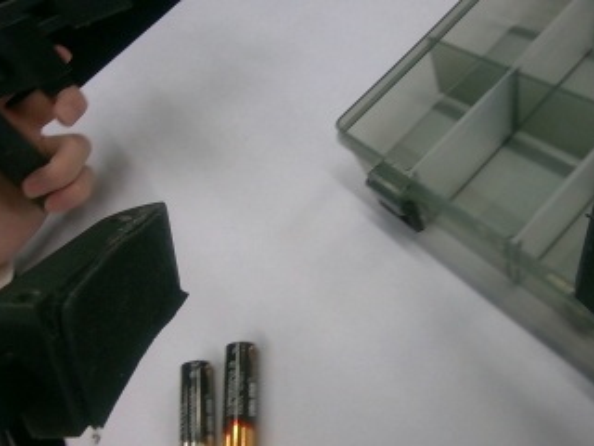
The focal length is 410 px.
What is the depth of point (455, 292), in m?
0.174
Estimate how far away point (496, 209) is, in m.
0.185
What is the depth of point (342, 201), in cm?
21.7
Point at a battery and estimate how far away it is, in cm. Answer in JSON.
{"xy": [197, 409], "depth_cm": 18.1}
